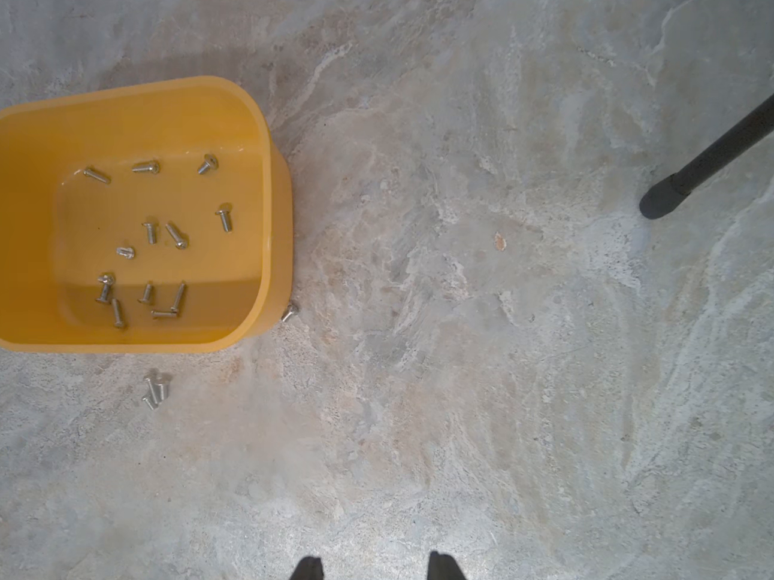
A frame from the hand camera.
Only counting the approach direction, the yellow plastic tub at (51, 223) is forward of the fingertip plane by 11.8 in.
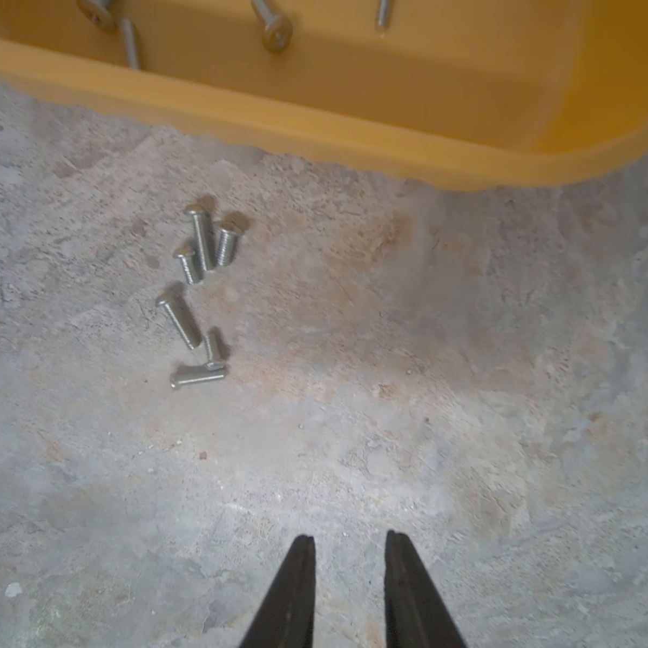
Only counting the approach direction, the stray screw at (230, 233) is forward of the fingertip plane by 3.3 in.
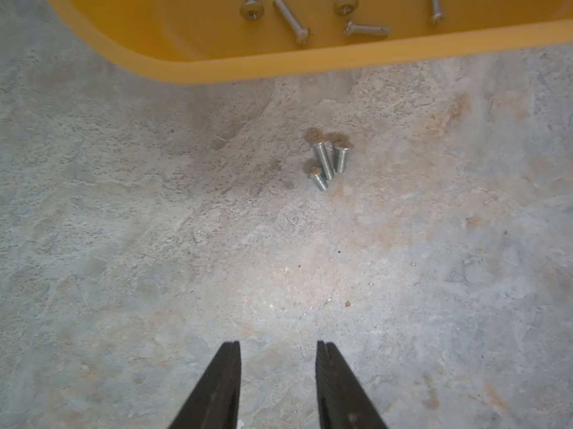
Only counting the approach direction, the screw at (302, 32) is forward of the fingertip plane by 3.5 in.
